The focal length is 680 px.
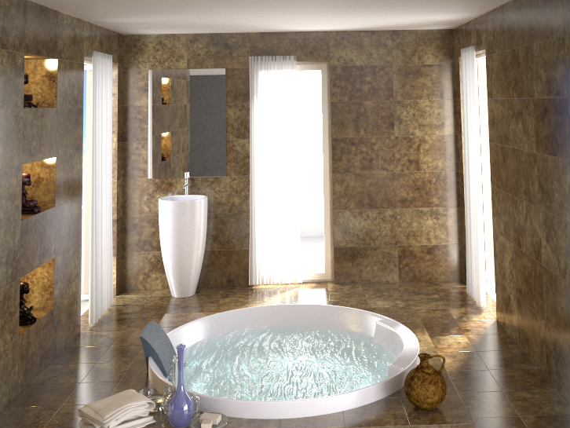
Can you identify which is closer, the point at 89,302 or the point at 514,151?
the point at 514,151

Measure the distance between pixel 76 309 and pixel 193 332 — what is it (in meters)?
1.09

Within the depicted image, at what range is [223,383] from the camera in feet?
15.1

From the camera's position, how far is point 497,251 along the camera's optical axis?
5.60m

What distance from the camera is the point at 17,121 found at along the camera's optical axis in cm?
441

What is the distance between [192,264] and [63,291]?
4.76 ft

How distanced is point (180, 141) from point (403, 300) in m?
2.60

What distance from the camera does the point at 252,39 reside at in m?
6.68

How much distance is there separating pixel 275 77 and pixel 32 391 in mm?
3411

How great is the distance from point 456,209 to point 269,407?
355cm

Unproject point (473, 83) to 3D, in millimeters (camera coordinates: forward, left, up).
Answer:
(5817, -1651, 1109)

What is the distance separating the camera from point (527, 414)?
4.19 meters

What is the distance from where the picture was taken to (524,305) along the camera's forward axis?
196 inches

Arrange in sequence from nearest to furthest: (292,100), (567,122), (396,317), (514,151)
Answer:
(567,122) < (514,151) < (396,317) < (292,100)

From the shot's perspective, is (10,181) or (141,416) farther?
(10,181)

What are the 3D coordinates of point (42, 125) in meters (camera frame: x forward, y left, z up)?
(4.82, 1.68, 0.61)

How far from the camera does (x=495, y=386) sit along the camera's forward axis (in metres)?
4.57

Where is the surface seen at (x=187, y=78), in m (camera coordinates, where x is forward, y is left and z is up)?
(6.75, 0.99, 1.33)

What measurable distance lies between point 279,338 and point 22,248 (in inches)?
74.5

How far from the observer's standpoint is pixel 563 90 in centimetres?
383

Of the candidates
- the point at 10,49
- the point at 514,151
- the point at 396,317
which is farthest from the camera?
the point at 396,317

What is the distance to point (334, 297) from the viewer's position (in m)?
6.60
